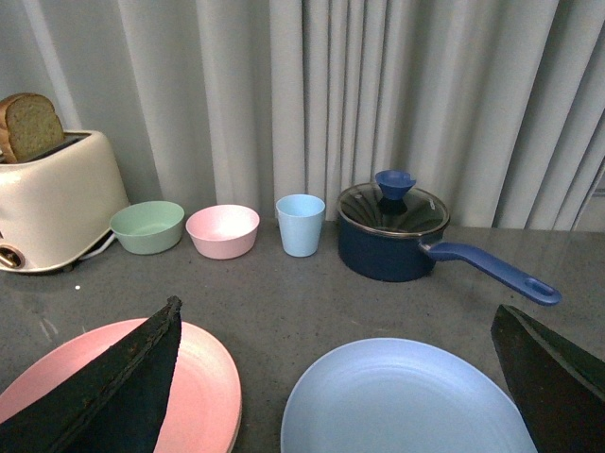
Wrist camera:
Tell me the distance from the viewpoint to the pink plate at 203,378. (in millimetres) -> 387
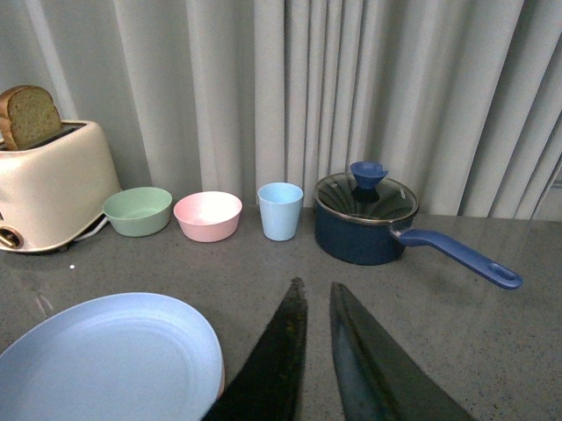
Tell me the distance from the viewpoint to the long handle at 461,257. (in millimetres) -> 421
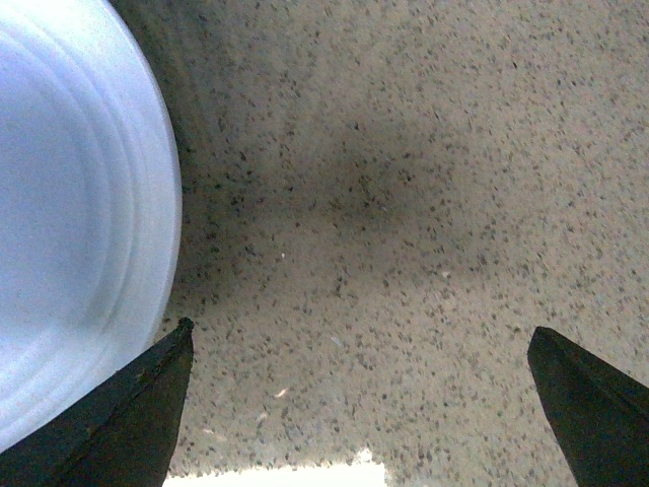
Tell me the distance from the viewpoint to the light blue plate at 71,203. (in millimetres) -> 145
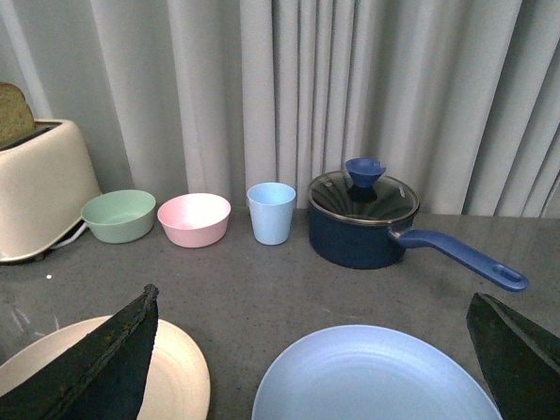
Tell me the distance from the viewpoint to the cream-beige plate at 180,379. (in millimetres) -> 372
